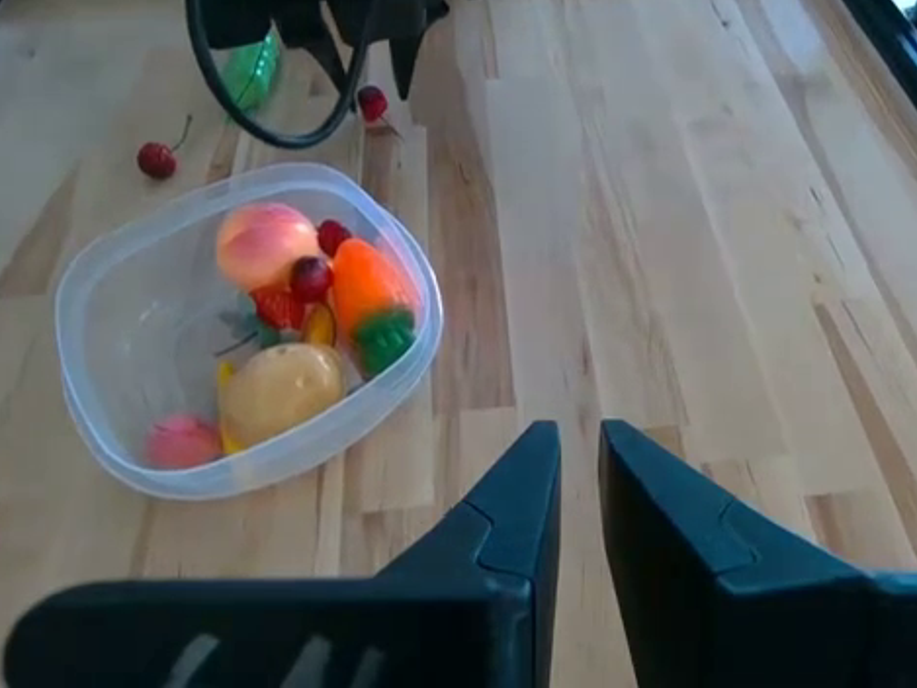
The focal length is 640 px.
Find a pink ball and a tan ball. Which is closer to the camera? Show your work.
Pink ball: pixel (264, 235), depth ≈ 33.4 cm
Tan ball: pixel (282, 387), depth ≈ 28.5 cm
Comparison: 28.5 < 33.4
Closer to the camera: tan ball
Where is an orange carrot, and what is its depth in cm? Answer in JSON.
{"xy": [372, 284], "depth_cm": 33.0}
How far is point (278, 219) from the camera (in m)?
0.34
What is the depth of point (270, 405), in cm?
28.2
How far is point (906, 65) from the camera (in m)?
0.49
